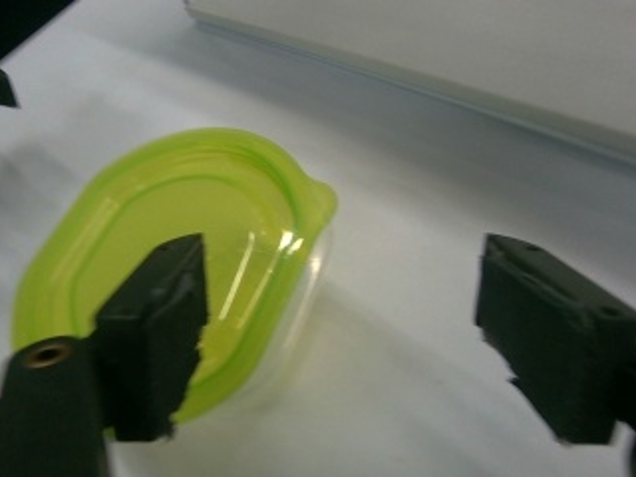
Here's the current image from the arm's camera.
How far is the surface at column 336, row 193 from me, looking through this camera? Answer: Measured from the camera, the surface at column 336, row 193 is 21cm away.
Need depth of the surface at column 289, row 140 from the camera. Answer: The estimated depth of the surface at column 289, row 140 from the camera is 23cm.
What's the distance to the surface at column 344, row 456 from the camera position? Answer: In this image, the depth of the surface at column 344, row 456 is roughly 15cm.
what is distance of the surface at column 515, row 70 to the camera Answer: Measured from the camera, the surface at column 515, row 70 is 19cm away.
Tell me if the surface at column 350, row 70 is beyond 10cm from the camera. Answer: yes
camera to the surface at column 152, row 88 distance pls Answer: The estimated depth of the surface at column 152, row 88 from the camera is 30cm.
